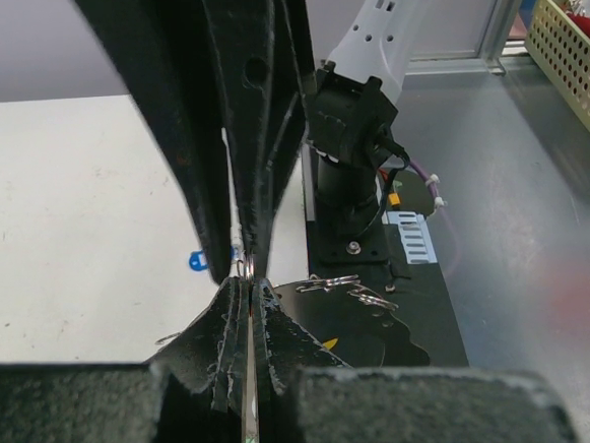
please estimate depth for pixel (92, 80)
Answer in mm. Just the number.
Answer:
713
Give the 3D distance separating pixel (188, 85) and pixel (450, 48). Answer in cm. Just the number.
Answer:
65.3
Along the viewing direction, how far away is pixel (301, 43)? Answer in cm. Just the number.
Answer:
18.4
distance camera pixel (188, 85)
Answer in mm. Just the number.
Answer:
147
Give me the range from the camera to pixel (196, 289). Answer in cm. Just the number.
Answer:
42.7
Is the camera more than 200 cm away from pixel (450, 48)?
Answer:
No.
